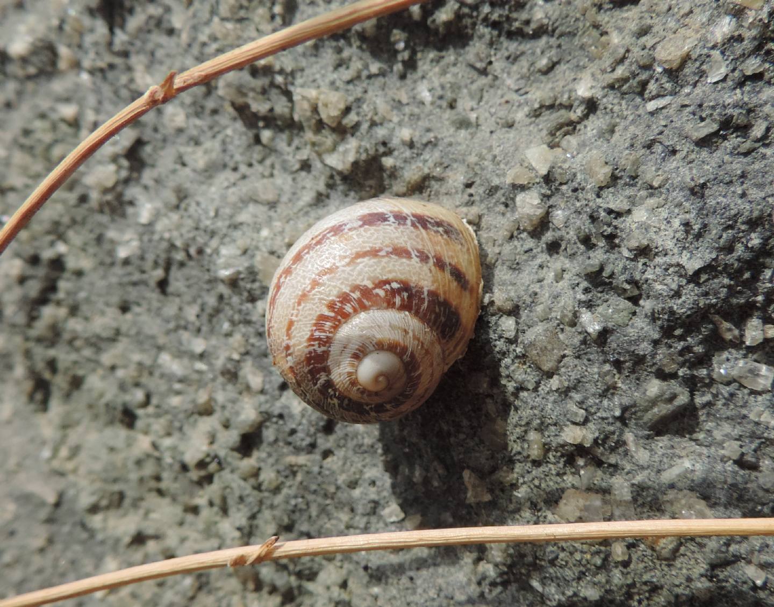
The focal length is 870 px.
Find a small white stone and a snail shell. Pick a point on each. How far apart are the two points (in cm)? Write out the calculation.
Small white stone: pixel (582, 507), depth ≈ 10.2 cm
Snail shell: pixel (374, 308), depth ≈ 10.1 cm
Difference in the image plane ≈ 3.4 cm
Depth difference = 10.2 − 10.1 = 0.1 cm
Total distance = √(difference in the image plane² + depth difference²) = √(3.4² + 0.1²) = 3.4 cm
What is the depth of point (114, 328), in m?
0.13
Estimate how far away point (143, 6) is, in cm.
12.5
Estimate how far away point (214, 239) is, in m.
0.12
